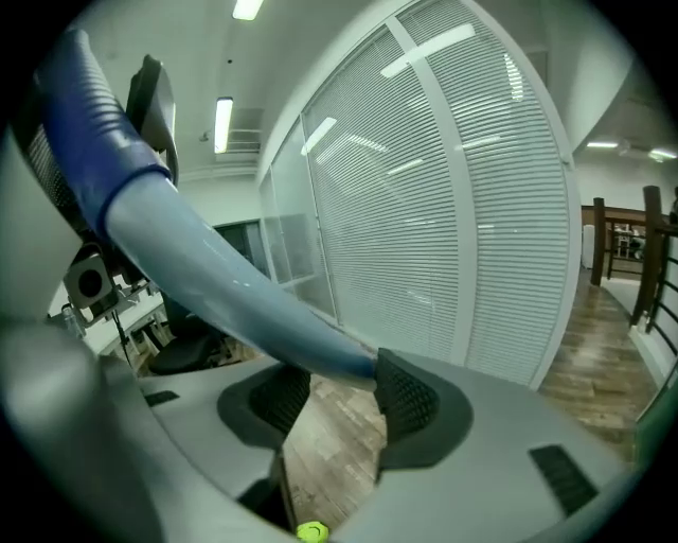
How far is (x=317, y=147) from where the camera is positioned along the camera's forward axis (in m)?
1.29

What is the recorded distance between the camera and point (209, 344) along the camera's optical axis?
962 mm

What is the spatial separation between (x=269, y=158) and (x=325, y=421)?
11.513 feet

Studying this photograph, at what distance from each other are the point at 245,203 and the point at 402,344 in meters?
4.31

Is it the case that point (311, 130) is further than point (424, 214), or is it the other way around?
point (311, 130)

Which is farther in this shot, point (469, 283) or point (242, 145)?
point (242, 145)

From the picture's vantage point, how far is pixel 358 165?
3.321ft

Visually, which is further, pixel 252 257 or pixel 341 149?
pixel 252 257

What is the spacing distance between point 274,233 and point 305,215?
1.53m

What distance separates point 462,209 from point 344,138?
1.00m

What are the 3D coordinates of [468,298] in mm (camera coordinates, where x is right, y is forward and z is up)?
(650, 691, -131)

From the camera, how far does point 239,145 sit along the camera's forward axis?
8.149ft

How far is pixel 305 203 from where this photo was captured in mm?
1717

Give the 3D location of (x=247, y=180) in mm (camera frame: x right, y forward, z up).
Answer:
(-2348, 3306, 2285)

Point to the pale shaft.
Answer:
(212, 266)

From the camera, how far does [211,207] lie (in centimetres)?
296.8

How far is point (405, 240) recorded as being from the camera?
0.92 m

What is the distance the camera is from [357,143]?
3.113 feet
